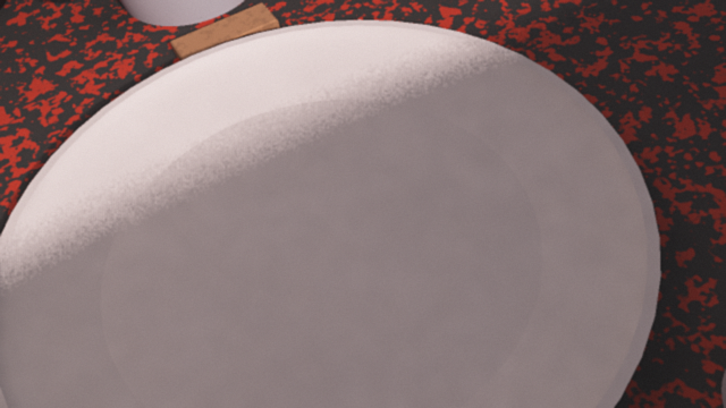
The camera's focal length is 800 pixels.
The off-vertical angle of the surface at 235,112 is 76°.
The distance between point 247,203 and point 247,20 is 124 mm.
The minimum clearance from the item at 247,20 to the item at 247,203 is 20 mm.
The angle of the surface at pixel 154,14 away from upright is 9°.
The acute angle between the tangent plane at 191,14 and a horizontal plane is 81°.
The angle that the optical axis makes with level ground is 49°.
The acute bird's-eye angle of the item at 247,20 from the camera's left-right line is 29°.
